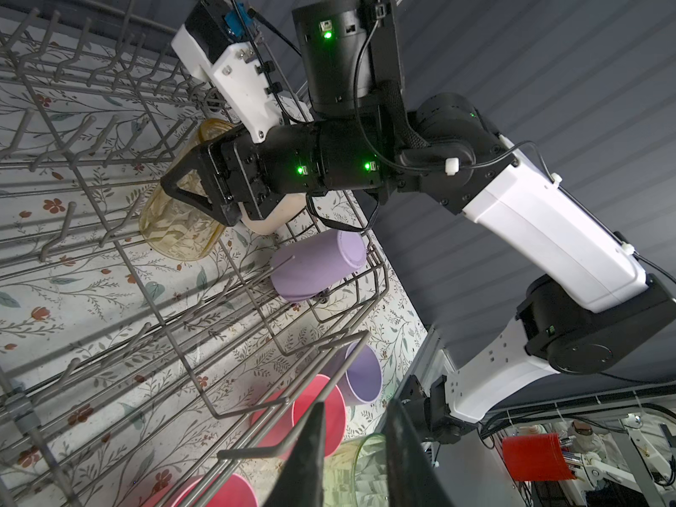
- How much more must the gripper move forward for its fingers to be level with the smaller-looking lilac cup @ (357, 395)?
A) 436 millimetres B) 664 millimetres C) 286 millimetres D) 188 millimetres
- D
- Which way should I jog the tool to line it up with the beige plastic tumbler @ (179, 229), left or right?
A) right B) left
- B
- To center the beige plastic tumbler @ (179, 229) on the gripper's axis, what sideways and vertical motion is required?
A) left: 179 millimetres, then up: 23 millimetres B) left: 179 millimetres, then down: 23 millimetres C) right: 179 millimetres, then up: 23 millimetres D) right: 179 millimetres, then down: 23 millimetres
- B
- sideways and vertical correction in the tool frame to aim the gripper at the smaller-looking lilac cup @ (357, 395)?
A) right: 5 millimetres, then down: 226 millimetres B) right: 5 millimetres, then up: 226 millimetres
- A
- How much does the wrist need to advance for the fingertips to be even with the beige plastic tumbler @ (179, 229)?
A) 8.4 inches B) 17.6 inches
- A
